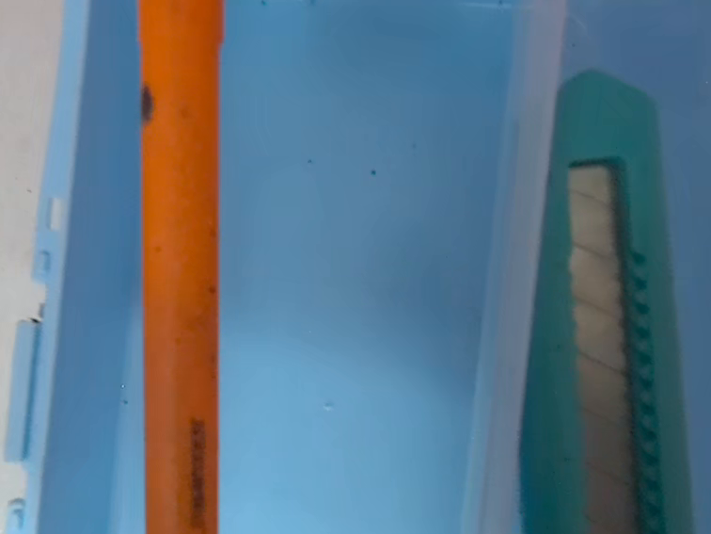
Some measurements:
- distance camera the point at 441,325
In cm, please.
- The depth is 21.7 cm.
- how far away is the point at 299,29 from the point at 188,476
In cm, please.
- approx 17.4 cm
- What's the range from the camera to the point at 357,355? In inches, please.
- Roughly 8.4 in from the viewpoint.
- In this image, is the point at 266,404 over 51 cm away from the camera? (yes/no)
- No.
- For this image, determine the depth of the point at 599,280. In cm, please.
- Roughly 13.9 cm.
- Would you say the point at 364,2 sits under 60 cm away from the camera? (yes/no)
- Yes.
